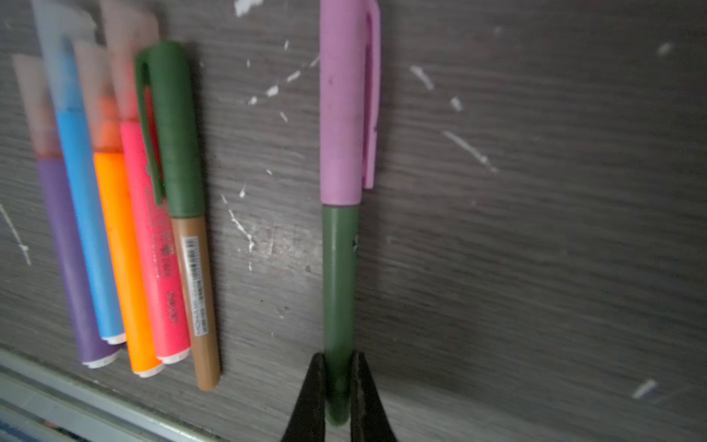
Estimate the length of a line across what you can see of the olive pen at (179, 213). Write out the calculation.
Actual size ~ 13.2 cm
Endpoints: (158, 44), (202, 389)
Apparent size = sqrt((202 - 158)**2 + (389 - 44)**2) = 348 px
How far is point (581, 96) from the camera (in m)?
0.07
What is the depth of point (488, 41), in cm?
7.3
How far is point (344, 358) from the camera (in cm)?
8.4
